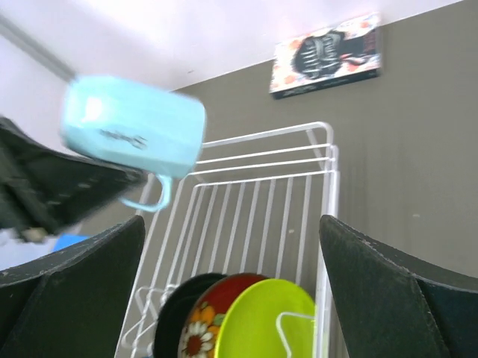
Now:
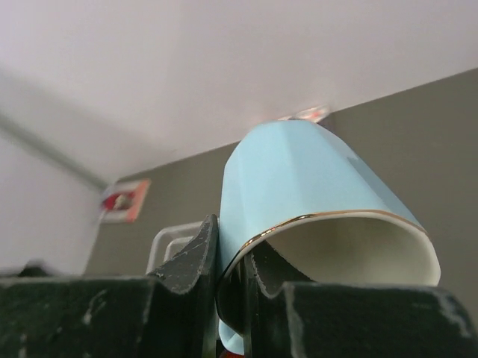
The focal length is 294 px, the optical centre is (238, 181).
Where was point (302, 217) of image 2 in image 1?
moved
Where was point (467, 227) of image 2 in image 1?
out of view
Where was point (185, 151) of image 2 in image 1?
[203, 73]
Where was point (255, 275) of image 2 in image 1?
on the gripper
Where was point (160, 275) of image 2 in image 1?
on the gripper
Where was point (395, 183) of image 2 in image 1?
[458, 111]
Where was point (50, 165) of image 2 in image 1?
[60, 81]
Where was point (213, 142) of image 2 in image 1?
[235, 62]
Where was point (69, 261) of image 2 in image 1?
hidden
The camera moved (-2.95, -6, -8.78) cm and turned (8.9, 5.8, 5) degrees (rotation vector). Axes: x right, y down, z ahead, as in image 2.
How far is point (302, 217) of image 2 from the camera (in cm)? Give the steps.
Same point in image 1: it moved, so can't triangulate
Depth by eye: about 9.9 cm
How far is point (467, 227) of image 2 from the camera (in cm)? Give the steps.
Same point in image 1: out of view, so can't triangulate
Depth by eye: about 43.9 cm
